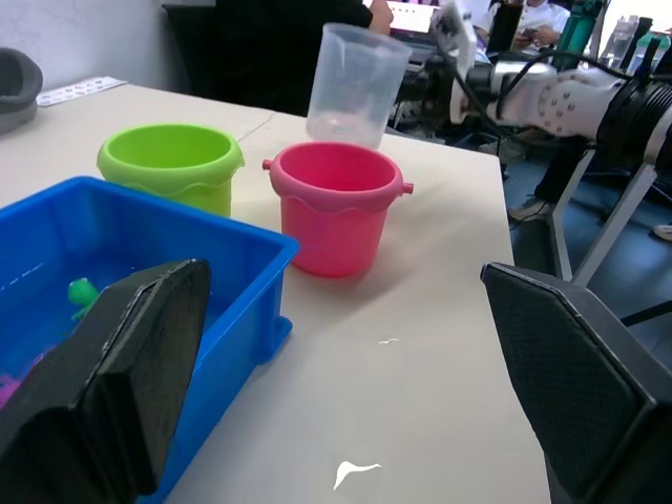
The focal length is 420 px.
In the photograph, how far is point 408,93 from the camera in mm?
463

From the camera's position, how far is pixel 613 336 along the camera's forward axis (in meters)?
0.06

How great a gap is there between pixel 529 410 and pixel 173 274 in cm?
7.4

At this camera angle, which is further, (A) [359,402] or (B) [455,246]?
(B) [455,246]

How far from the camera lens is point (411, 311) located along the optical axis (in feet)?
1.19

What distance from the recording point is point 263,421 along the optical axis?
0.26m

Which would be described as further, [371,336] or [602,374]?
[371,336]

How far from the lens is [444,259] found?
16.87 inches

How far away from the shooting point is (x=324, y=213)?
0.33m

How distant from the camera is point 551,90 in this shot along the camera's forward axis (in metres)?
0.40

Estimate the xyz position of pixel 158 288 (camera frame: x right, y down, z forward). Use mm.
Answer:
(-31, 7, 73)

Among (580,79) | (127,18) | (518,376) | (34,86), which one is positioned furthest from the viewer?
(127,18)

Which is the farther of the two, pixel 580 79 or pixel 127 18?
pixel 127 18

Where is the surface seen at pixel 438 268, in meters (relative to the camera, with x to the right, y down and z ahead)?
(0.105, 0.018, 0.416)

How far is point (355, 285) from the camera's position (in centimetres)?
38.1

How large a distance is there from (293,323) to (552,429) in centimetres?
26.9

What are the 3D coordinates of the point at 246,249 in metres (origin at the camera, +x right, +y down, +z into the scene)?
(-0.062, -0.001, 0.294)

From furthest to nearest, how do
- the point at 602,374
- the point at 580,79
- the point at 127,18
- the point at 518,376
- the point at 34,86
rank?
the point at 127,18, the point at 34,86, the point at 580,79, the point at 518,376, the point at 602,374

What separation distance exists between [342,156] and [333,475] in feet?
0.92

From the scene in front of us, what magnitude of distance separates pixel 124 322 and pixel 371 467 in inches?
8.76

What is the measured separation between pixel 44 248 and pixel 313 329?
0.21m

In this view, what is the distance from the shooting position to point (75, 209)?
315 mm

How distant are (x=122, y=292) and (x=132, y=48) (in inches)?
39.74
